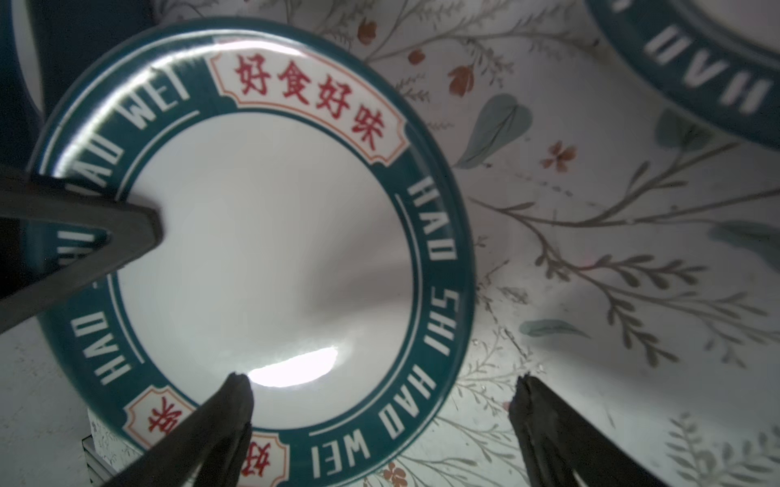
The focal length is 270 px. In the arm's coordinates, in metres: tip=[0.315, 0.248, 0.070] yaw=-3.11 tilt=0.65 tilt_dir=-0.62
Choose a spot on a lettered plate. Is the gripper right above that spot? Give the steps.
Lettered plate: at (304, 283)
Spot straight below the gripper: (413, 360)
Gap right in the image ≈ -0.048 m
Gap up in the image ≈ 0.029 m
Image right, in the arm's axes = (cos(yaw), sin(yaw)) = (cos(-3.11), sin(-3.11)) = (-1.000, -0.032)
Image up, in the arm's axes = (-sin(yaw), cos(yaw)) = (0.032, -1.000)
Move = gap right * image right + gap up * image up = -0.048 * (-1.000, -0.032) + 0.029 * (0.032, -1.000) = (0.049, -0.027) m
Goal = tip + move = (0.315, 0.248) + (0.049, -0.027) = (0.364, 0.221) m
Distance to move = sqrt(0.049^2 + (-0.027)^2) = 0.056 m
Lined up (within 0.02 m)? 0.056 >= 0.02, so no
